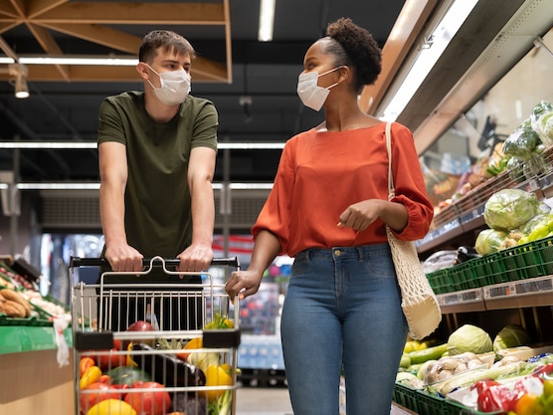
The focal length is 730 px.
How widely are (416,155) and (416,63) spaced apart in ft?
5.81

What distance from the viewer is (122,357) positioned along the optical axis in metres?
1.96

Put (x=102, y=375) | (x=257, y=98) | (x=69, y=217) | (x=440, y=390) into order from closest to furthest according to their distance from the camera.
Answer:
(x=102, y=375) → (x=440, y=390) → (x=257, y=98) → (x=69, y=217)

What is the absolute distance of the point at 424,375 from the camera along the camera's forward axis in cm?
357

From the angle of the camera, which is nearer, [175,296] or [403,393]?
[175,296]

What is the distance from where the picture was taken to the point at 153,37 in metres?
2.66

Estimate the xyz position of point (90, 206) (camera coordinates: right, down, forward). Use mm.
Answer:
(-4439, -24, 17394)

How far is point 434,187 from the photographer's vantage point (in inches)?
242

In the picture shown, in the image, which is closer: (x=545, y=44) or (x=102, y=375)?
(x=102, y=375)

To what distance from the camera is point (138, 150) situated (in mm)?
2606

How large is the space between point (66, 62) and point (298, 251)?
5849 mm

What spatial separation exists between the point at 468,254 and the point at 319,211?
1691mm

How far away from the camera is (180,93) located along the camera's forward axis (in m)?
2.58

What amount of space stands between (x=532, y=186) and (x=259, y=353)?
10337 millimetres

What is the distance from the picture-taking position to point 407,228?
2130mm

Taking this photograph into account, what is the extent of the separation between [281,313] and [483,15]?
199cm

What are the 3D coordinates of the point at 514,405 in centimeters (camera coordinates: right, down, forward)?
(64, 53, 196)

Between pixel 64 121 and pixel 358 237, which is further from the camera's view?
pixel 64 121

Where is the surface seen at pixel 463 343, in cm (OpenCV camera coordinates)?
(98, 71, 381)

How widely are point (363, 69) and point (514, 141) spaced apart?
1.31 m

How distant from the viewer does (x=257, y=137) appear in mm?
15827

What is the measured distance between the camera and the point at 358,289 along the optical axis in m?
2.13

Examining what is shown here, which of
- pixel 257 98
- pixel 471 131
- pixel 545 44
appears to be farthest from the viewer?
pixel 257 98
